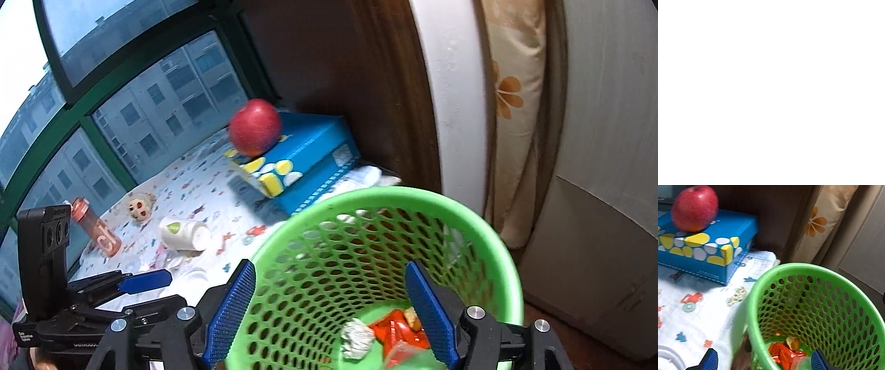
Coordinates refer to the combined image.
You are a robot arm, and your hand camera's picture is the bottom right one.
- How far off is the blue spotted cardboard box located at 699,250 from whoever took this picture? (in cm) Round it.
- Around 25 cm.
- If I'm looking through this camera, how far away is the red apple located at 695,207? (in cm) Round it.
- Close to 23 cm.
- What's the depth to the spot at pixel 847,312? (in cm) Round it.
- Close to 34 cm.
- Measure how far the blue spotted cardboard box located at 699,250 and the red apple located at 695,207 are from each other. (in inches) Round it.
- I'd say 3 in.
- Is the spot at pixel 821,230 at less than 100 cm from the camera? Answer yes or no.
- Yes
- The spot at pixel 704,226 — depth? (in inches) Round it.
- 10 in from the camera.
